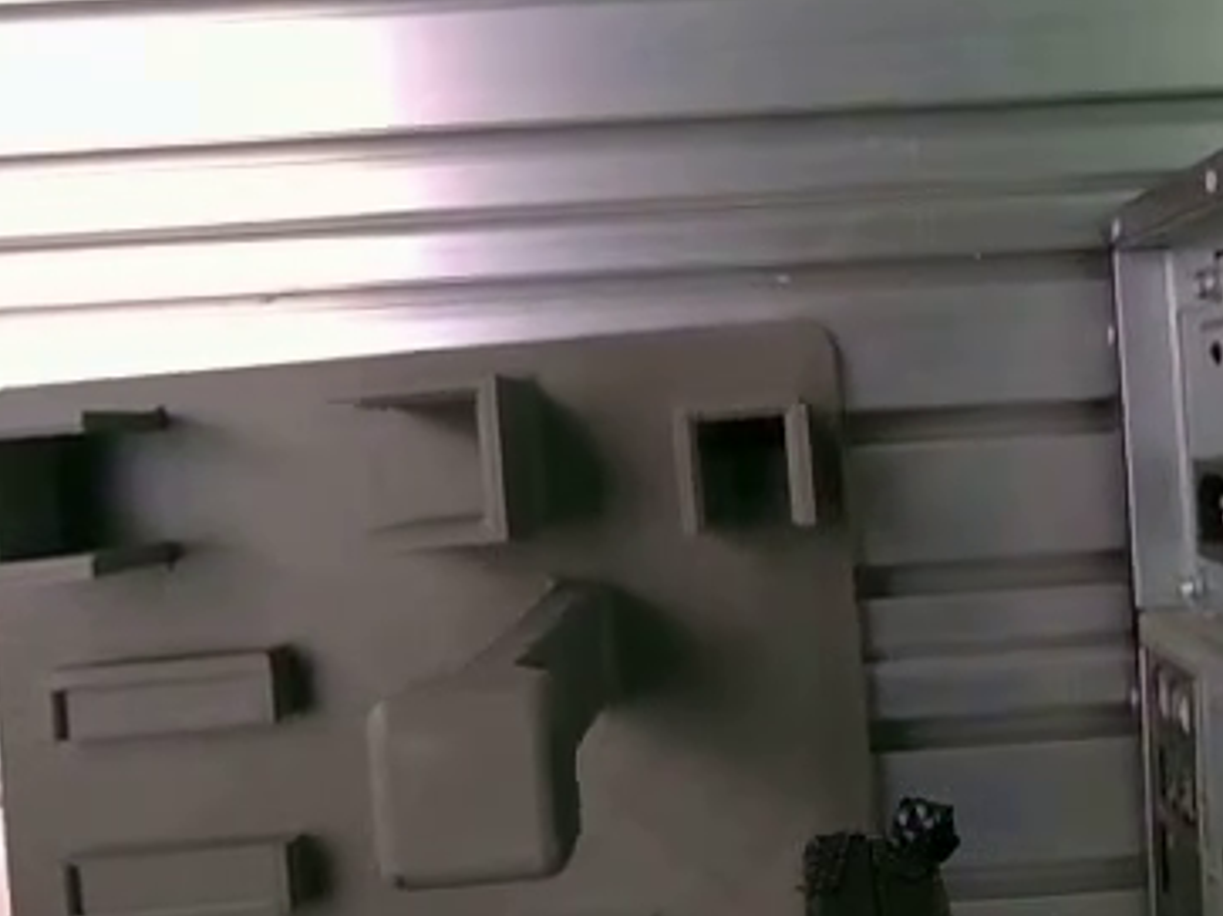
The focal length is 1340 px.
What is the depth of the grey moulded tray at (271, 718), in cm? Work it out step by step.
True size ≈ 21.6 cm
Edges: (4, 777), (863, 702)
Apparent size = √((863 − 4)² + (777 − 702)²) = 862 px
Distance from the camera = focal length × true size / apparent size = 1340 × 21.6 / 862 = 33.6 cm
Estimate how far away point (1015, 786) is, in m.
0.344
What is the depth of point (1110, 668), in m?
0.345
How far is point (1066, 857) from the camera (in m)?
0.343
